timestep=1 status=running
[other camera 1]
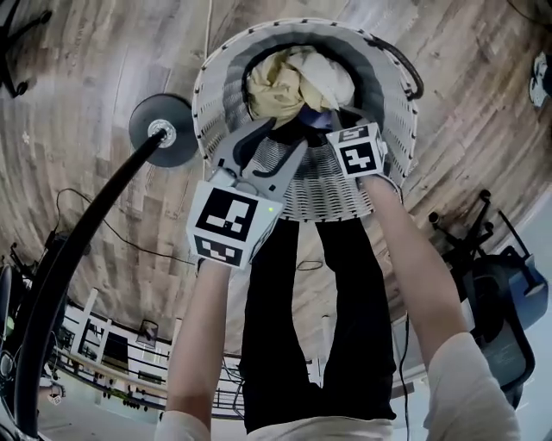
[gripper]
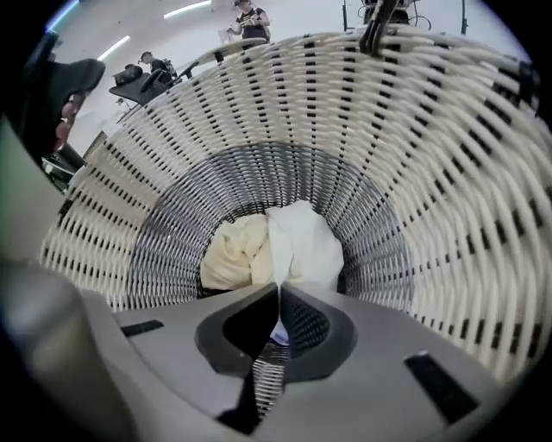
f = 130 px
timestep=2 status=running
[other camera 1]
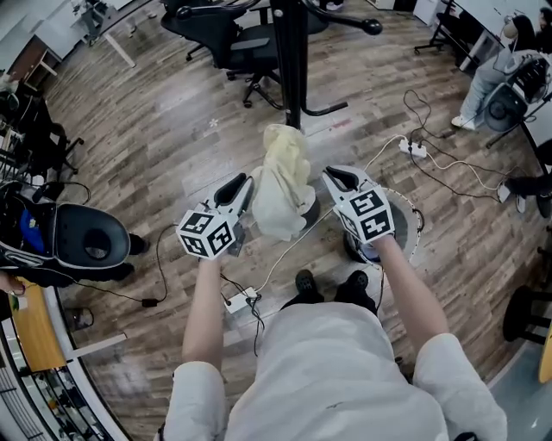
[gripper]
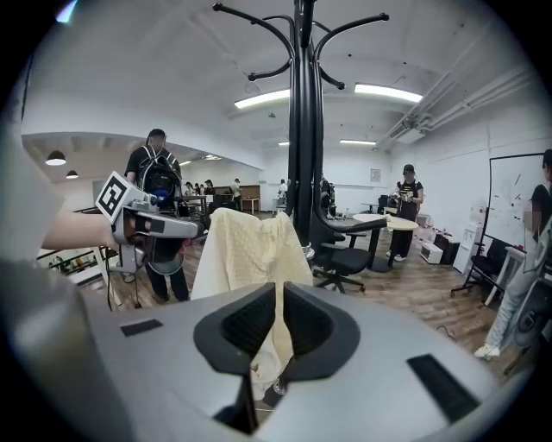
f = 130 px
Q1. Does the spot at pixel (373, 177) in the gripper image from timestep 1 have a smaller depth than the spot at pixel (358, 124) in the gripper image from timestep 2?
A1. Yes

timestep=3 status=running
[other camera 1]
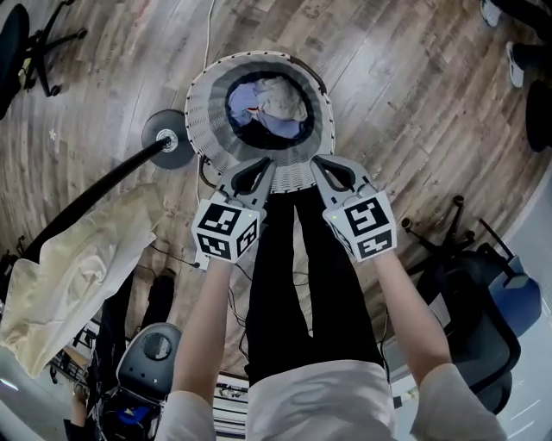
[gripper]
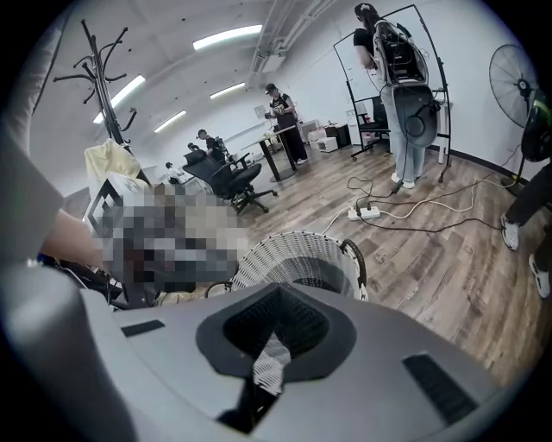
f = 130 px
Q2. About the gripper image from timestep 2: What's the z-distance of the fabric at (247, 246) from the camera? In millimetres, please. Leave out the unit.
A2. 185

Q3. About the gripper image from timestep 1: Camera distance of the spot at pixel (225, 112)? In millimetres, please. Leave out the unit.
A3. 160

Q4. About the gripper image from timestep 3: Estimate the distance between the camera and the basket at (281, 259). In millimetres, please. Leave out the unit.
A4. 528

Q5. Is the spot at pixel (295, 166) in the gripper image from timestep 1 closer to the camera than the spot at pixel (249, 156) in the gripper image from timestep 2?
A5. Yes

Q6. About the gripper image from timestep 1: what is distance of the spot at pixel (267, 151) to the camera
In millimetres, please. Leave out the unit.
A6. 213

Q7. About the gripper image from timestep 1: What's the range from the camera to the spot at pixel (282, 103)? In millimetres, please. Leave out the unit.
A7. 136

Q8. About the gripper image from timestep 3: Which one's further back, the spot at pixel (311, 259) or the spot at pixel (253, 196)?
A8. spot at pixel (253, 196)

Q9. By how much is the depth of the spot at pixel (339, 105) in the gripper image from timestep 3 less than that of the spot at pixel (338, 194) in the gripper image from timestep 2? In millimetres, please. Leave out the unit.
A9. 3118

